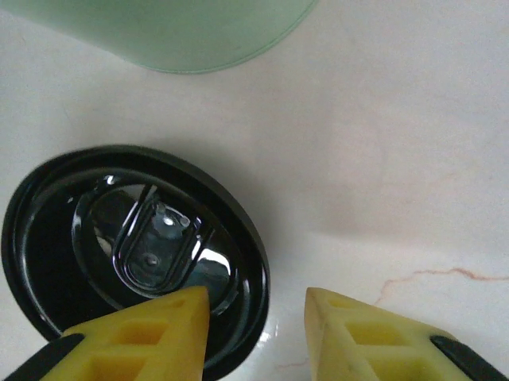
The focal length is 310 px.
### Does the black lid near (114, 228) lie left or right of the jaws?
From what I can see, left.

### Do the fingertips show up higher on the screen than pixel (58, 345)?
Yes.

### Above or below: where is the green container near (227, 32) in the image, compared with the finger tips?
In the image, the green container near (227, 32) is above the finger tips.

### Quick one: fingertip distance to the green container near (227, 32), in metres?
0.079 metres from the fingertips.

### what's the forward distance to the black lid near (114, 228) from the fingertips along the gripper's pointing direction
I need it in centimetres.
Something like 2.8 centimetres.

